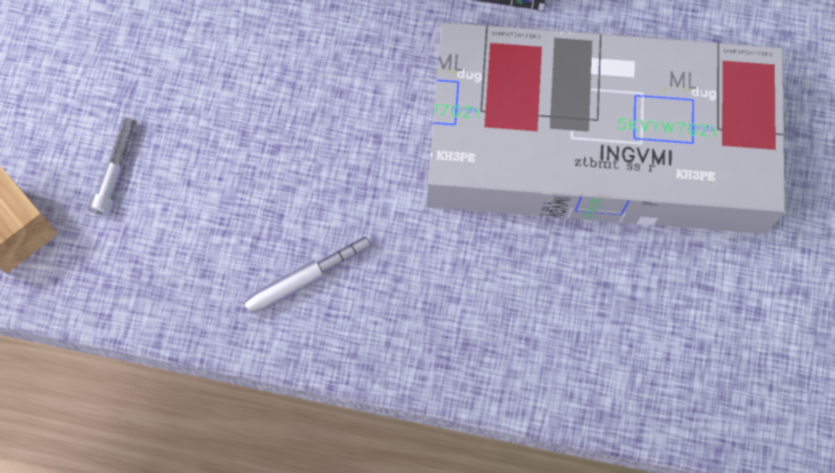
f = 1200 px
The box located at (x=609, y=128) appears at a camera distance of 61.3 centimetres.
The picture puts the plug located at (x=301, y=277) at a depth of 61.6 centimetres.
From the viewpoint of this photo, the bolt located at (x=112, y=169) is 63.3 centimetres away.
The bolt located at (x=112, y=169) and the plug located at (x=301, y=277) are 11.7 centimetres apart.
